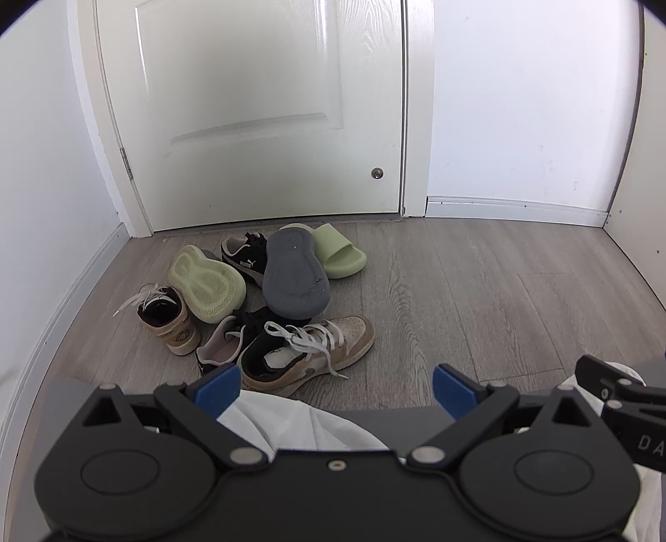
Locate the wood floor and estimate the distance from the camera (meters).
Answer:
[479, 292], 0.625 meters

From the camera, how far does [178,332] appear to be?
512mm

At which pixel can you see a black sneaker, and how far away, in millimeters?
(227, 344), 504 millimeters

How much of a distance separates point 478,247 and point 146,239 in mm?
1005

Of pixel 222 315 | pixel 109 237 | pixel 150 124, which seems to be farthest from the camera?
pixel 109 237

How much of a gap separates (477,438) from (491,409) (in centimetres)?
1.4

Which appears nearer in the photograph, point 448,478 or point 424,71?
point 448,478

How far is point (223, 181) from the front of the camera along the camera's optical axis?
765 millimetres

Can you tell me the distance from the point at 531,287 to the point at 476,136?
40.4 cm

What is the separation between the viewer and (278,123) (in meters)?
0.662

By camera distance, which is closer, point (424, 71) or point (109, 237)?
point (424, 71)

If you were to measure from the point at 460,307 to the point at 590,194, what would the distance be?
70.4 cm

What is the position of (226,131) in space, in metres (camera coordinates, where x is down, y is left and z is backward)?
(-0.394, 0.282, -0.668)

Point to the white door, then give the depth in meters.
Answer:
(250, 104), 0.624 meters

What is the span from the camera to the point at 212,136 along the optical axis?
2.209 feet

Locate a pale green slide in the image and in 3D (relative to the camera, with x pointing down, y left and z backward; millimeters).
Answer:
(206, 284), at (-11, 244, -536)

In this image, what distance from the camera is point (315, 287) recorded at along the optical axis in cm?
51.2

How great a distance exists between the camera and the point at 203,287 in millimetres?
535

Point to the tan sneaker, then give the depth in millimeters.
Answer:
(316,355), 445 millimeters

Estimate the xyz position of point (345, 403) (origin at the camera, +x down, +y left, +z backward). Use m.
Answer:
(0.180, -0.009, -0.468)

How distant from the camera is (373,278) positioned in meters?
0.676

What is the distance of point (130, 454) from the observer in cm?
5.2

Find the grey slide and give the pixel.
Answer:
(296, 279)
